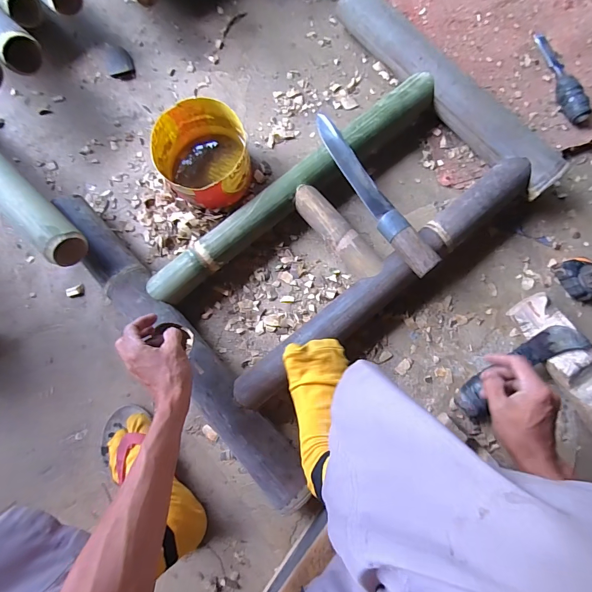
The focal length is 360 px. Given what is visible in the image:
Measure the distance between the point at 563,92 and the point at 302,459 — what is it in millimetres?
737

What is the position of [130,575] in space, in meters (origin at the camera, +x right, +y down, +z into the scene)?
(-0.130, 0.220, 0.279)

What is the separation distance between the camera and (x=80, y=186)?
0.632m

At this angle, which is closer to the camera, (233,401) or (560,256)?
(233,401)

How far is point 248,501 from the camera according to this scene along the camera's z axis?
56.8 centimetres

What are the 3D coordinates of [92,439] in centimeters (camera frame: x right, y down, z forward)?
(-33.0, 23.3, 57.9)

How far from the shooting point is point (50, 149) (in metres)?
0.639

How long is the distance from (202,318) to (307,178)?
0.955 ft

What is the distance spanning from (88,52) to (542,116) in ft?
2.741

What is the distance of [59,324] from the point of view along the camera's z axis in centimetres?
59.6

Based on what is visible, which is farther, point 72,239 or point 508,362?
point 72,239

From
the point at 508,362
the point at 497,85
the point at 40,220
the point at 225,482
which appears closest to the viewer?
the point at 508,362

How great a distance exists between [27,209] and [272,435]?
1.531ft

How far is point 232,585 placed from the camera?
1.767 ft

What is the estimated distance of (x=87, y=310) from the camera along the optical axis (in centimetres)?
60.5

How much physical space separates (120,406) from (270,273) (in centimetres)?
32.9

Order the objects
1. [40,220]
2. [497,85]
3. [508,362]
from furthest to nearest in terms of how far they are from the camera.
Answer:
[497,85] > [40,220] > [508,362]

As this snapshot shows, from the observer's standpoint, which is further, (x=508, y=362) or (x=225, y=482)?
(x=225, y=482)

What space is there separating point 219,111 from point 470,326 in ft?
1.768

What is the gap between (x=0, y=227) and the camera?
2.022ft

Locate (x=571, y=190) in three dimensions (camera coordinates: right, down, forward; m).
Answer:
(0.477, -0.183, 0.616)

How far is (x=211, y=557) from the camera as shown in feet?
1.803

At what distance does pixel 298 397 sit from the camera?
48.5 cm
